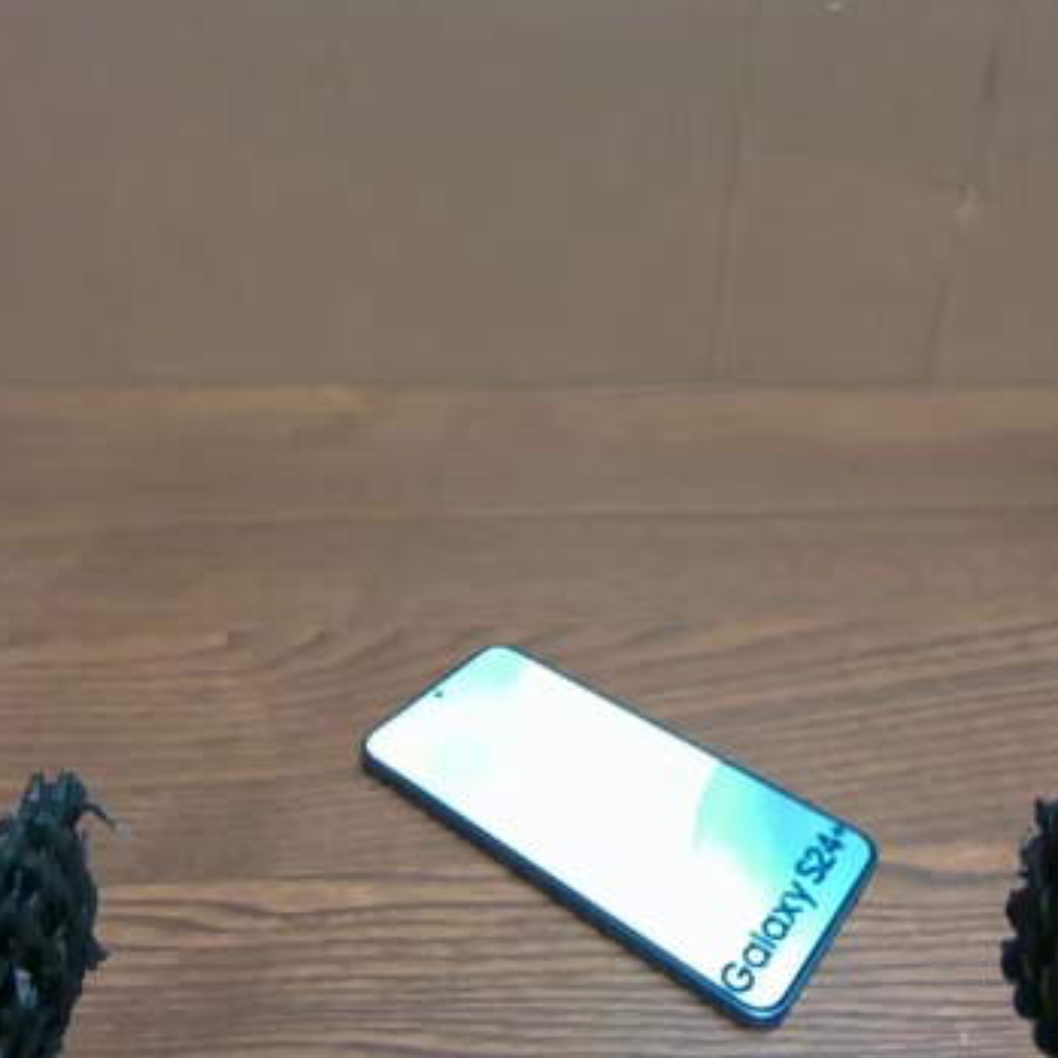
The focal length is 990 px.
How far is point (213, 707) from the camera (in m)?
0.355
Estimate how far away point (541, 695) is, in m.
0.354
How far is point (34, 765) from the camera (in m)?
0.327
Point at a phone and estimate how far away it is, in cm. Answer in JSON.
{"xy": [683, 856], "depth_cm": 29.5}
